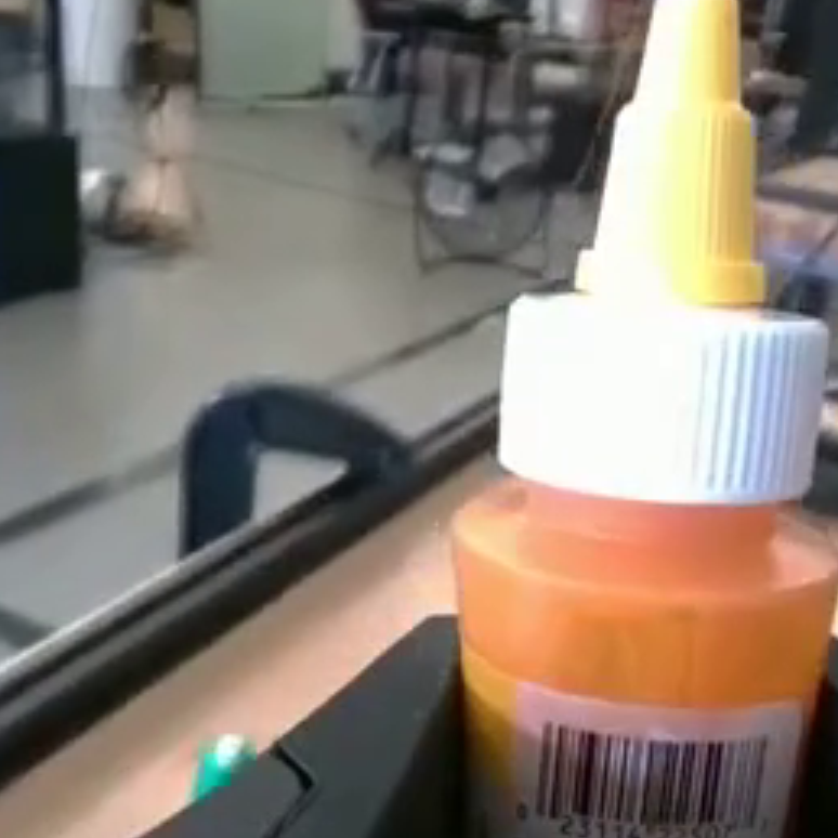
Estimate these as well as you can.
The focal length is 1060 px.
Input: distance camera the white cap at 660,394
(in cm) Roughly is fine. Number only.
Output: 8
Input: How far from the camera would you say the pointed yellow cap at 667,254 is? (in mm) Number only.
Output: 83
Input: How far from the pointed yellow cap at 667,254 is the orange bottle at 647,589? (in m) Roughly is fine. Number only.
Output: 0.03
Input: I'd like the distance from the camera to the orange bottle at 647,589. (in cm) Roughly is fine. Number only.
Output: 8
